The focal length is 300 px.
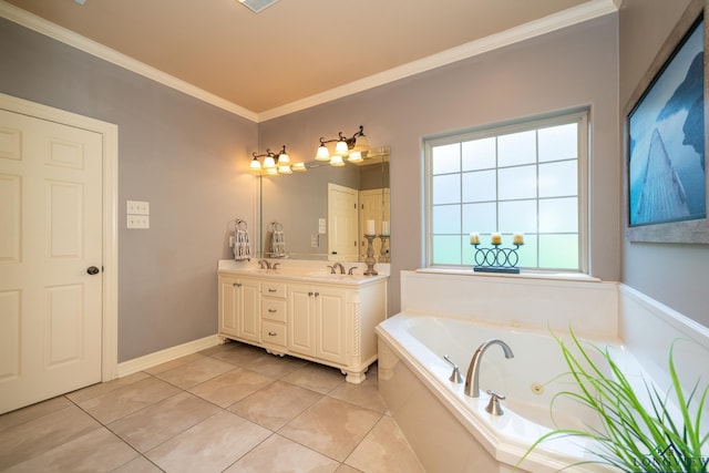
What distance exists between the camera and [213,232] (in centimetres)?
308

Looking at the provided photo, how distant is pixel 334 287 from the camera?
2.38 m

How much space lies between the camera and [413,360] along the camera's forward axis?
1.57 metres

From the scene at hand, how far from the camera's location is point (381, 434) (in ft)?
5.55

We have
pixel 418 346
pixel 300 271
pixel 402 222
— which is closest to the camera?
pixel 418 346

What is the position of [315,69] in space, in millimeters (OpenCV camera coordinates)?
(-343, -1458, 2594)

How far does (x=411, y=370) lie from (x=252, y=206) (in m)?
2.63

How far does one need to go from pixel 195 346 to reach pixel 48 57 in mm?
2539

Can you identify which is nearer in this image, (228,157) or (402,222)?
(402,222)

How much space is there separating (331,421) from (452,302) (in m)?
1.20

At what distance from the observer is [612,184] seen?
73.5 inches

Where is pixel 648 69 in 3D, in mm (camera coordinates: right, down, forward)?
(1326, -754, 1341)

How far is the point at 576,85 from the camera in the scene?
1967 mm

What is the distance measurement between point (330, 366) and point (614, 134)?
258cm

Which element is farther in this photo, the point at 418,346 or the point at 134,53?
the point at 134,53

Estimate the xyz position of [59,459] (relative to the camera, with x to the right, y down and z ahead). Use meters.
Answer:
(-1.49, 1.12, 1.50)

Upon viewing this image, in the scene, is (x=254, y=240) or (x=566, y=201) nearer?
(x=566, y=201)

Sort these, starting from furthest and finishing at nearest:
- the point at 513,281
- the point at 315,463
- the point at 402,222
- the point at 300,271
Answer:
the point at 300,271 > the point at 402,222 > the point at 513,281 > the point at 315,463

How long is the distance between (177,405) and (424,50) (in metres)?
3.15

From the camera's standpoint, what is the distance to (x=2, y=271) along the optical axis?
1.89m

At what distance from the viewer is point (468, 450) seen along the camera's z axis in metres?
1.10

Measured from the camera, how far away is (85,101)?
7.36 feet

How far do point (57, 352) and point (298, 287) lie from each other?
173 centimetres
